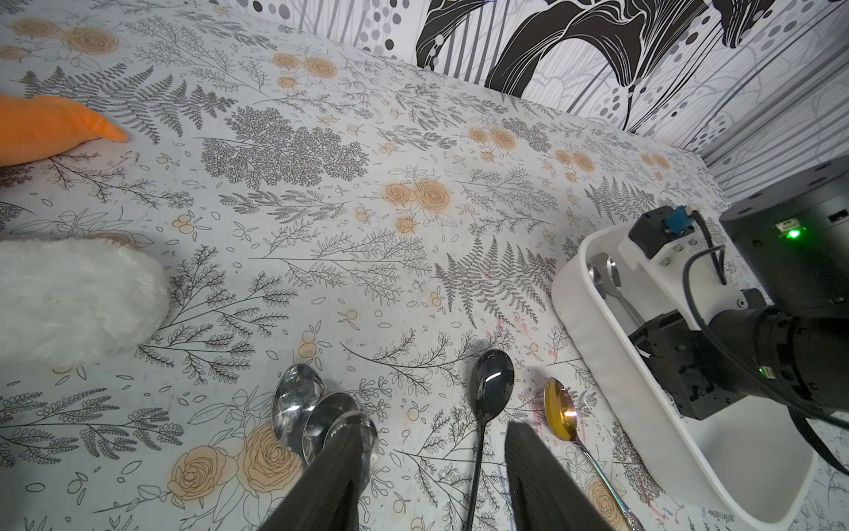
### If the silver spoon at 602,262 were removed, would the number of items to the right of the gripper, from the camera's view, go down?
Yes.

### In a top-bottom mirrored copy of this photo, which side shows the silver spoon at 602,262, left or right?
Right.

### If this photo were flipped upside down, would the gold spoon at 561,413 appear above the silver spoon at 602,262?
Yes.

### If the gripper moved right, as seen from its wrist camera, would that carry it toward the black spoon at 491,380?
Yes.

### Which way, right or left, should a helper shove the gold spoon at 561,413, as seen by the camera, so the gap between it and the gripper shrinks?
Left.

